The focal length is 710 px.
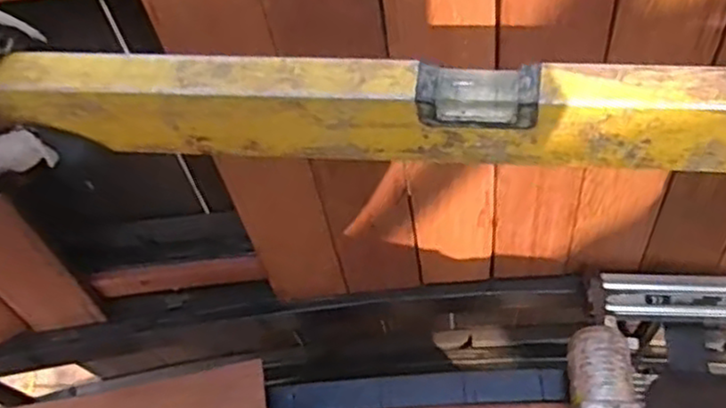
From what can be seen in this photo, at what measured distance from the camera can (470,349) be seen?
0.806 meters

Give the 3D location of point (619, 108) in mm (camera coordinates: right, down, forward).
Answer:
(101, -37, 271)

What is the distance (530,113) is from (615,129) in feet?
0.119

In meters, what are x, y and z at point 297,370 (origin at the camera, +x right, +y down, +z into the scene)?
(-0.073, 0.192, 0.816)

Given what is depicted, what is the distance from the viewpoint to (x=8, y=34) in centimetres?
32.1

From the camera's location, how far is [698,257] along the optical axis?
1.935ft

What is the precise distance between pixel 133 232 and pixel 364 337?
0.289 metres

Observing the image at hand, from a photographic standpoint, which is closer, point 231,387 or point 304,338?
point 231,387

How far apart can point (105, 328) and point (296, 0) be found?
1.289ft

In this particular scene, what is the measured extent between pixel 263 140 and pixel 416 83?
0.080 metres

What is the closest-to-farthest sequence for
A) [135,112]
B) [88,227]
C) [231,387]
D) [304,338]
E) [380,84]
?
[380,84], [135,112], [231,387], [88,227], [304,338]

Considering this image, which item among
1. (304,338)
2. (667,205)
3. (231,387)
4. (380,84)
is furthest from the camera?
(304,338)

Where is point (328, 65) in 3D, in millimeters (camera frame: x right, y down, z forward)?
(-13, -56, 299)

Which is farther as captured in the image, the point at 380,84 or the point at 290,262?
the point at 290,262

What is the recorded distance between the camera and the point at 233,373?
59.5cm

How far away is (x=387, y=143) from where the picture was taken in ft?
1.036

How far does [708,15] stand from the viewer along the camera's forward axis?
399 mm

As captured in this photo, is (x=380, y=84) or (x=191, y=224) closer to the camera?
(x=380, y=84)

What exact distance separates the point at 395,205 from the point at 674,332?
274mm

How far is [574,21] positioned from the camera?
1.360 ft

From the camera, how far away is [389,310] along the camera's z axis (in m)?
0.812

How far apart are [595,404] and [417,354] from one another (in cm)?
32.4

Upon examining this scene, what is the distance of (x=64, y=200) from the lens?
2.051 ft
